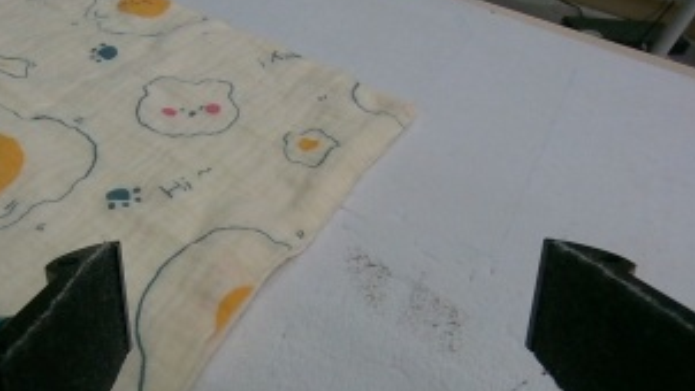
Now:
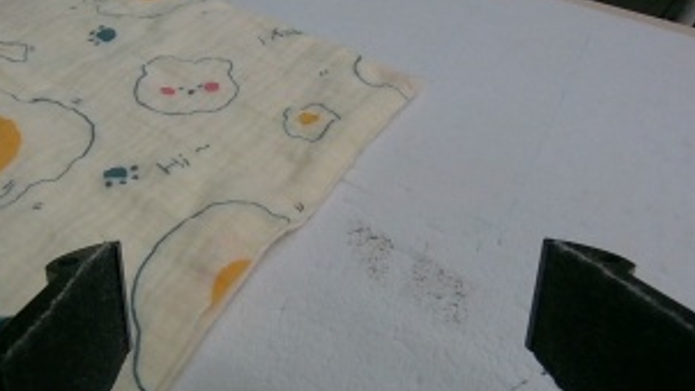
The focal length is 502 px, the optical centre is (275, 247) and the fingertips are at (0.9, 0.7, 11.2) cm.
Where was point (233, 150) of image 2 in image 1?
[234, 174]
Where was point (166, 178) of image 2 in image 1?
[169, 201]
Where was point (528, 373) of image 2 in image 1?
out of view
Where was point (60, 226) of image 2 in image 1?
[63, 248]
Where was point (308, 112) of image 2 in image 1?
[308, 137]
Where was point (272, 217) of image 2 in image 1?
[274, 243]
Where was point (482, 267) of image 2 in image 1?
[476, 297]
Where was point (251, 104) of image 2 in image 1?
[252, 128]
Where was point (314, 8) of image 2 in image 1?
[309, 30]
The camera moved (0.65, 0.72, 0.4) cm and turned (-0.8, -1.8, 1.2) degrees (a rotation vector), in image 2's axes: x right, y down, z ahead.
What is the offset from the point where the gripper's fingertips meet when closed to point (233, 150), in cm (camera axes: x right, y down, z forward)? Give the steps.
Same point in image 1: (234, 174)
Lens distortion: small
Corrected for the turn = (234, 174) rotated by (0.8, 1.8, -1.2) degrees = (248, 168)
Shift in y = 168 − 150 = 18 px
Pixels from centre = 168 − 247 = -79 px
Depth = (focal length × move down − pixels from centre × move ahead) / shift = (502 × 0.72 − (-79) × 0.4) / 18 = (361.44 − (-31.6)) / 18 = 393.04 / 18 = 21.8 cm
Right of the camera = (x − centre x) × depth / focal length = (233 − 275) × 21.8 / 502 = -1.8 cm
Down from the camera = (y − centre y) × depth / focal length = (150 − 247) × 21.8 / 502 = -4.2 cm
Offset = (right, down, depth) − fingertips = (-1.8, -4.2, 21.8) − (0.9, 0.7, 11.2) = (-2.7, -4.9, 10.6) cm
Between the fingers? no
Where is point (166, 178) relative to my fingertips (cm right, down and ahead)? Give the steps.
Same point in image 1: (169, 201)
Lens distortion: small
Corrected for the turn = (169, 201) rotated by (0.8, 1.8, -1.2) degrees = (184, 196)
Shift in x = 184 − 166 = 18 px
Pixels from centre = 184 − 275 = -91 px
Depth = (focal length × move right − pixels from centre × move ahead) / shift = (502 × 0.65 − (-91) × 0.4) / 18 = (326.3 − (-36.4)) / 18 = 362.7 / 18 = 20.1 cm
Right of the camera = (x − centre x) × depth / focal length = (166 − 275) × 20.1 / 502 = -4.4 cm
Down from the camera = (y − centre y) × depth / focal length = (178 − 247) × 20.1 / 502 = -2.8 cm
Offset = (right, down, depth) − fingertips = (-4.4, -2.8, 20.1) − (0.9, 0.7, 11.2) = (-5.3, -3.5, 8.9) cm
Between the fingers? no
